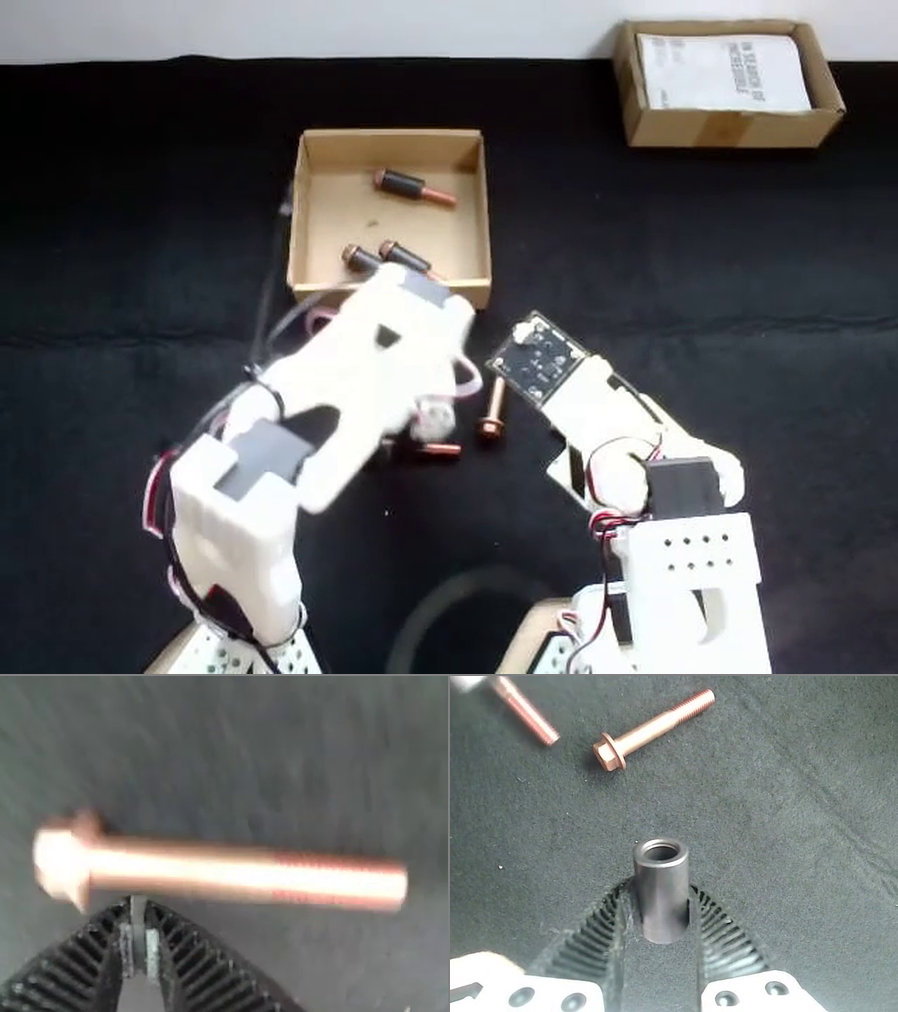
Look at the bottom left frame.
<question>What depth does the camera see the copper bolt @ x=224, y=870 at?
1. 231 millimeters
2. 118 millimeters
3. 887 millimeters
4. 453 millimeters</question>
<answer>2</answer>
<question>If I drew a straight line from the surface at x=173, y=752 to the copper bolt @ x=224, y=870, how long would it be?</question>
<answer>30 millimeters</answer>
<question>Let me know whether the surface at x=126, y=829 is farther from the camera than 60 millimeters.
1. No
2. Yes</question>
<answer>2</answer>
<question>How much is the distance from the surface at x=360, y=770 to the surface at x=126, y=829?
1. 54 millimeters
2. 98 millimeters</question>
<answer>1</answer>
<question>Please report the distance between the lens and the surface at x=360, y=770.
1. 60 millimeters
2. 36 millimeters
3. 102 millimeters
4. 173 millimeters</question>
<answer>3</answer>
